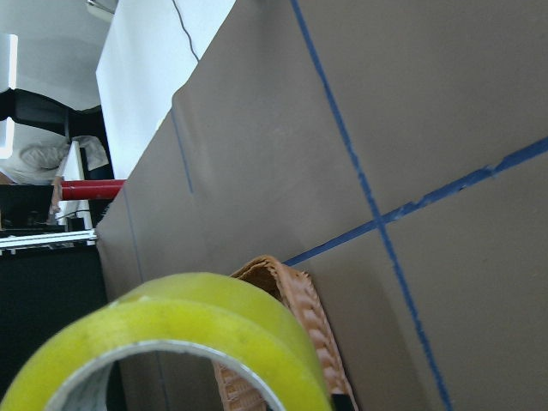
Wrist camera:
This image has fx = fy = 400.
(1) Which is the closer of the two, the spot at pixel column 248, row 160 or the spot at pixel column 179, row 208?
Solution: spot at pixel column 248, row 160
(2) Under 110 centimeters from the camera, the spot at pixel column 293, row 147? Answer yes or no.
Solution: Yes.
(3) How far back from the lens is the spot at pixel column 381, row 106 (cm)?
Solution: 41.2
